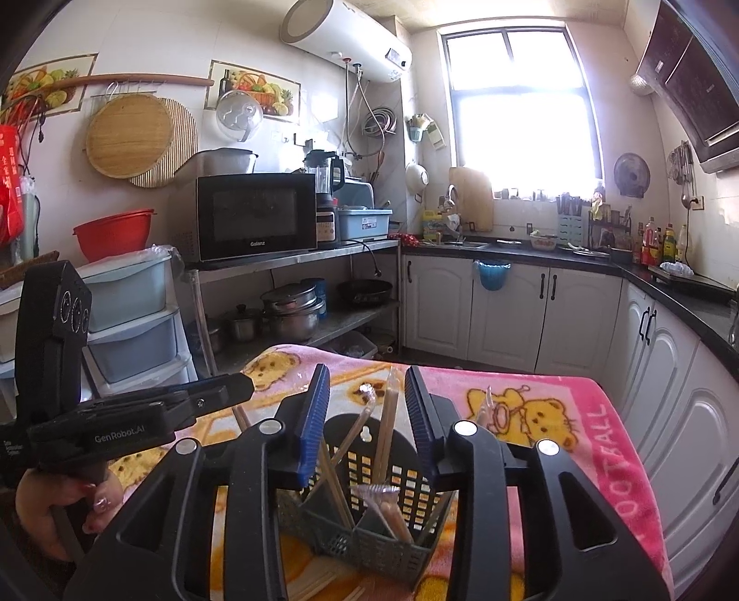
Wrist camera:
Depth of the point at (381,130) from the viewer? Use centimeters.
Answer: 159.0 centimeters
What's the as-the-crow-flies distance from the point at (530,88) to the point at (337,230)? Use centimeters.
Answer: 188.8 centimeters
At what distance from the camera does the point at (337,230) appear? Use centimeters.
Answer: 122.5 centimeters
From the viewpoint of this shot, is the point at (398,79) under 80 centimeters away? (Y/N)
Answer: N
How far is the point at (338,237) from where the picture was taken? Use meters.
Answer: 1.197 meters
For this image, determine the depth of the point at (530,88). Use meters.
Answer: 1.395 meters
